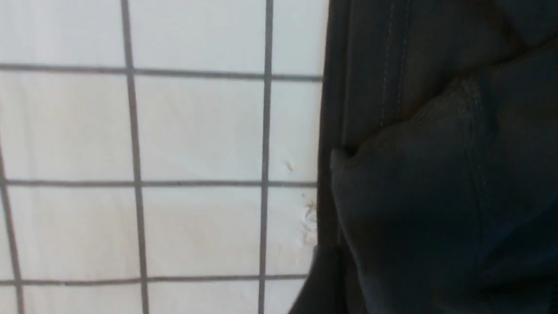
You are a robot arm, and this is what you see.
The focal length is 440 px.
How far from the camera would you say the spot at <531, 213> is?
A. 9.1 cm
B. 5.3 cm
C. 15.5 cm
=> C
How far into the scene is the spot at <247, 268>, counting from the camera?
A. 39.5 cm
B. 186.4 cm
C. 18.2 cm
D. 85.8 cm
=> C
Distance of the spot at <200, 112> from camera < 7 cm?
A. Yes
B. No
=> B
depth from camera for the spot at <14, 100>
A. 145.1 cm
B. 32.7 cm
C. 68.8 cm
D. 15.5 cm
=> D
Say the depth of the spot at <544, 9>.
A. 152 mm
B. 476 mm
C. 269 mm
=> A
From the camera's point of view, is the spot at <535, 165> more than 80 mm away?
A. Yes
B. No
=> A
